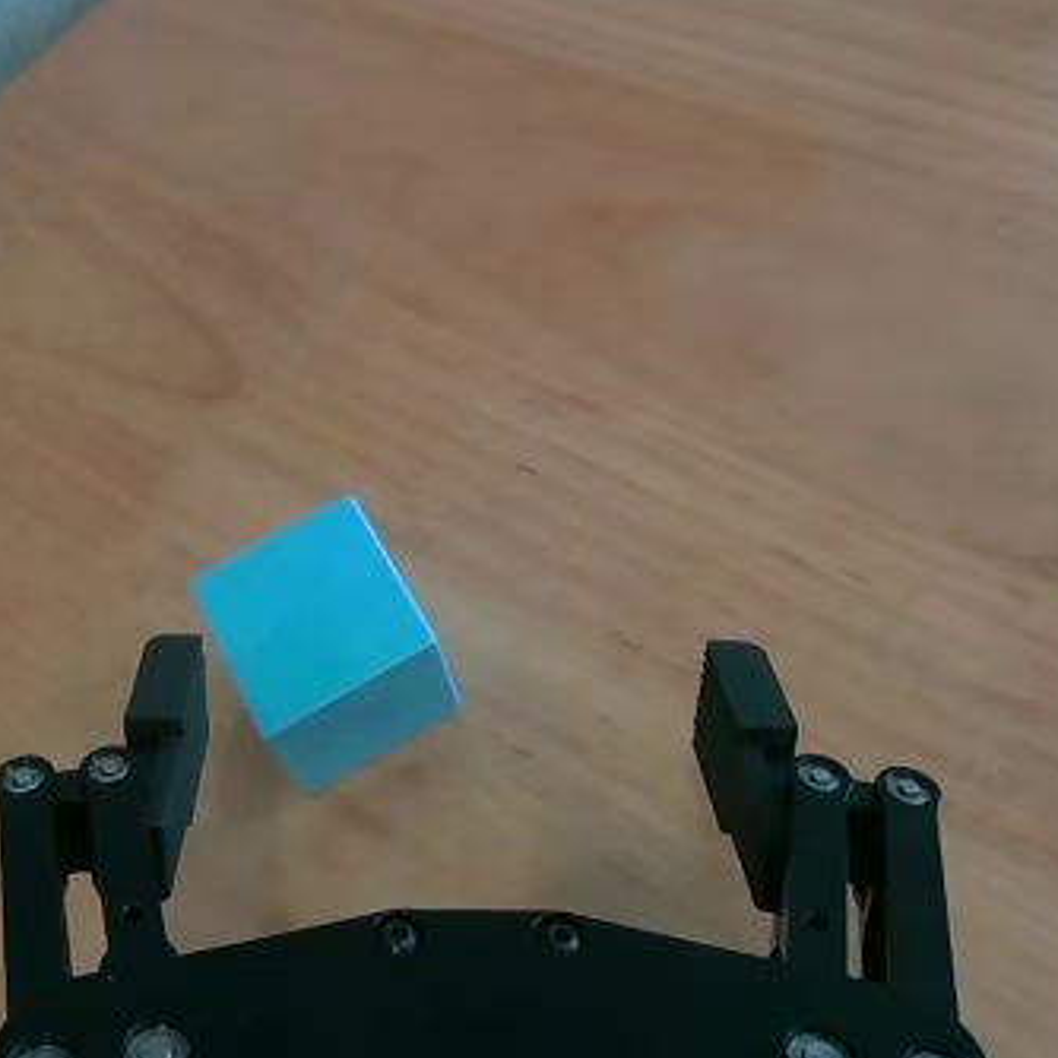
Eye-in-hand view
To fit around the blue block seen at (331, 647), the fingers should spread 3 centimetres.
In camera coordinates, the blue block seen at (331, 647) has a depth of 19 centimetres.
